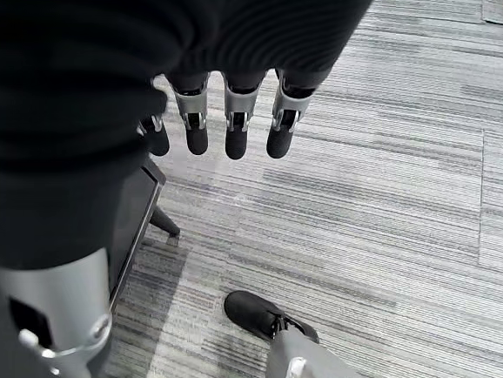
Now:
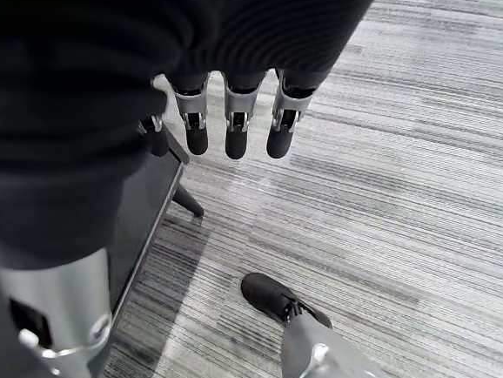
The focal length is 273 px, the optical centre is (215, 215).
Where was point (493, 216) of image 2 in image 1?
[454, 218]
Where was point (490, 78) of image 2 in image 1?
[436, 92]
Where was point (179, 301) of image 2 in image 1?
[159, 329]
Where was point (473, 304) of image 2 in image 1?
[446, 303]
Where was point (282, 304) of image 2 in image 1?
[268, 321]
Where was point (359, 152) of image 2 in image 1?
[327, 164]
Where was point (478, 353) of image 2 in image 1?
[455, 349]
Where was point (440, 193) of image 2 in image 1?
[405, 199]
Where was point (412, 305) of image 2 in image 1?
[391, 309]
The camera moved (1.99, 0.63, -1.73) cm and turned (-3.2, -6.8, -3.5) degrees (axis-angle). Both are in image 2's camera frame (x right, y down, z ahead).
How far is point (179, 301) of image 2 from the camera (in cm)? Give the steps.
Same point in image 1: (159, 329)
Lens distortion: small
With the camera's turn undone = (159, 329) rotated by (3.2, 6.8, 3.5) degrees = (187, 307)
Parallax in x = 187 - 179 = 8 px, too small to triangulate
Depth by eye ≈ 59.7 cm
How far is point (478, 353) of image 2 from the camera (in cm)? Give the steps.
Same point in image 1: (455, 349)
Lens distortion: small
With the camera's turn undone = (455, 349) rotated by (3.2, 6.8, 3.5) degrees = (501, 362)
Parallax in x = 501 - 478 = 23 px
Pixels from centre = 501 - 215 = 286 px
Depth = (focal length · move right - pixels from centre · move ahead) / parallax = (273 · 1.99 - 286 · (-1.73)) / 23 = (543.27 - (-494.78)) / 23 = 1038.05 / 23 = 45.1 cm
